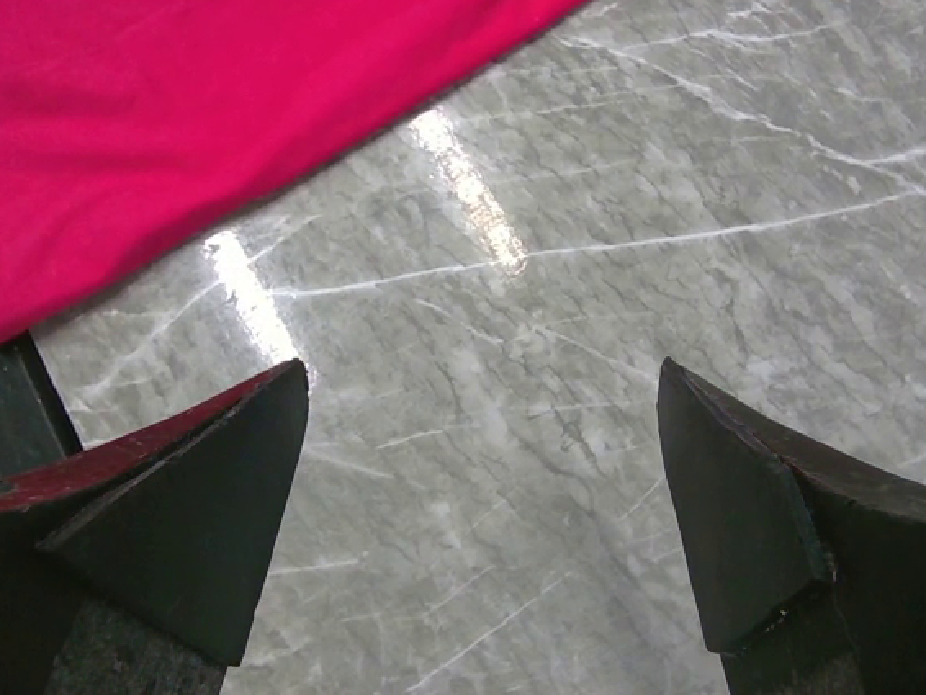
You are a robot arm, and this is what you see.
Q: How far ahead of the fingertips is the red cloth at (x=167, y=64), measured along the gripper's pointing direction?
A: ~0.214 m
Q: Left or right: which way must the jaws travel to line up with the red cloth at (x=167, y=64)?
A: left
